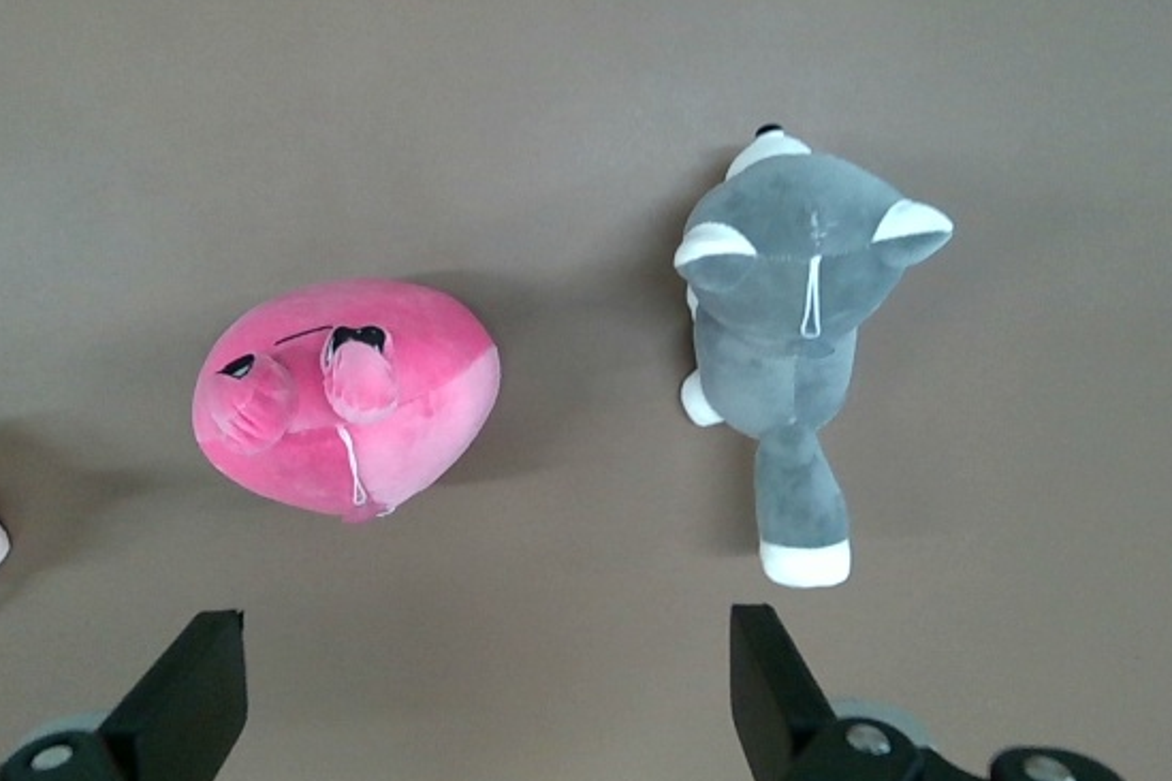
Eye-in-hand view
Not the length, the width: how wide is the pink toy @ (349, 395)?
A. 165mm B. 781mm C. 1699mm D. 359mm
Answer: A.
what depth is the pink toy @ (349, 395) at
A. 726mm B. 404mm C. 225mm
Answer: B.
